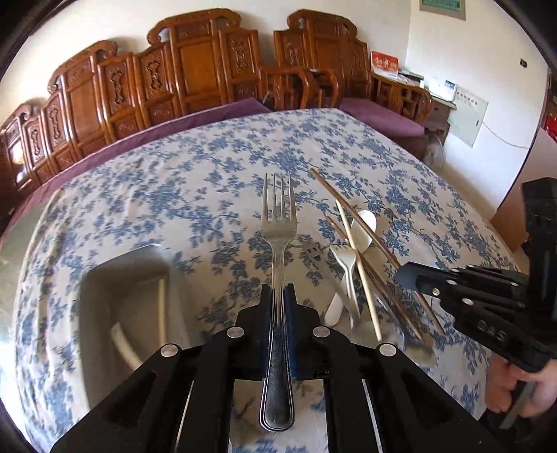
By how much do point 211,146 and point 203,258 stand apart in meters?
0.295

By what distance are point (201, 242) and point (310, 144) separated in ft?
1.035

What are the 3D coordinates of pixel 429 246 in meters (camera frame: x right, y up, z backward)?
(0.218, -0.013, -0.253)

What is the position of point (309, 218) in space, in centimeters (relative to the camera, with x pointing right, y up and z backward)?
(4.2, 2.5, -28.5)

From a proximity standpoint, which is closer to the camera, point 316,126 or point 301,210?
point 301,210

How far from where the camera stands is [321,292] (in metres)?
0.217

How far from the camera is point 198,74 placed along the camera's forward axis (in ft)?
2.772

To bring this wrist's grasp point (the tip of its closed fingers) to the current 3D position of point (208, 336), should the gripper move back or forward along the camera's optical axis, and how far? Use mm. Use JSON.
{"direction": "forward", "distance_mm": 54}

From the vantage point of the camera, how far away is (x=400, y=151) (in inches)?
17.25

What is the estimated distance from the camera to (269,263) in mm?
240

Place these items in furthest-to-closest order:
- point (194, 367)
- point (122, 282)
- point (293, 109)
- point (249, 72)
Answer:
point (249, 72) > point (293, 109) > point (122, 282) > point (194, 367)

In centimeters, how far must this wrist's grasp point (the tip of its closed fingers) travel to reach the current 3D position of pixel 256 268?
10.8

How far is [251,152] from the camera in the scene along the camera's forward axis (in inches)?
15.87

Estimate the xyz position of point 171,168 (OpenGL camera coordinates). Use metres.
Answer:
(-0.214, 0.138, -0.376)

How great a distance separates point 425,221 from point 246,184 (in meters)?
0.297

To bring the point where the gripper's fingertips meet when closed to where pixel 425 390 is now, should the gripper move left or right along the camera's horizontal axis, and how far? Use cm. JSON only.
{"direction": "right", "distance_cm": 4.7}

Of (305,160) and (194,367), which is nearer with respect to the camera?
(194,367)

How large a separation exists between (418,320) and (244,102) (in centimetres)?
119.7

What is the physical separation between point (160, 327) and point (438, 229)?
1.326 ft

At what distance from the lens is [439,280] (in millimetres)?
120

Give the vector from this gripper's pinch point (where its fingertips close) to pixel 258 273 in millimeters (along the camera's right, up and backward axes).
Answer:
(-22, -5, -102)

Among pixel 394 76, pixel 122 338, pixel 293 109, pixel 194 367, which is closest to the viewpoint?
pixel 194 367

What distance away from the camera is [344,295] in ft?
0.679

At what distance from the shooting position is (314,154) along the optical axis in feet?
1.302

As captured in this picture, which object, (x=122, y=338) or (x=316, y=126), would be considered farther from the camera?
(x=316, y=126)

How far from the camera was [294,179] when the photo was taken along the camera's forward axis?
1.116ft

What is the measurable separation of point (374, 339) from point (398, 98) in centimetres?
143.2
